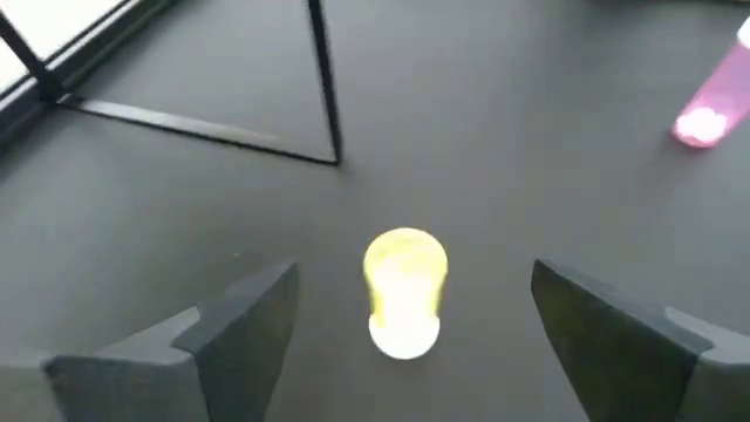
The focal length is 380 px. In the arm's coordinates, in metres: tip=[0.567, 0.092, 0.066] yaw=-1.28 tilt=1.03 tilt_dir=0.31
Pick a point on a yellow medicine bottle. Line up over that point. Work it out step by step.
Yellow medicine bottle: pixel (403, 272)
Spot straight below the gripper: (412, 281)
Error right in the image ≈ -0.003 m
Error up in the image ≈ 0.002 m
Image right, in the arm's axes = (cos(yaw), sin(yaw)) = (cos(-1.28), sin(-1.28)) = (0.287, -0.958)
Image up, in the arm's axes = (-sin(yaw), cos(yaw)) = (0.958, 0.287)
Move = error right · image right + error up · image up = -0.003 · (0.287, -0.958) + 0.002 · (0.958, 0.287) = (0.001, 0.003) m
Goal = tip + move = (0.567, 0.092) + (0.001, 0.003) = (0.568, 0.095) m
Distance to move = √(0.001² + 0.003²) = 0.003 m
Lined up before the move (within 0.02 m)? 0.003 < 0.02, so yes
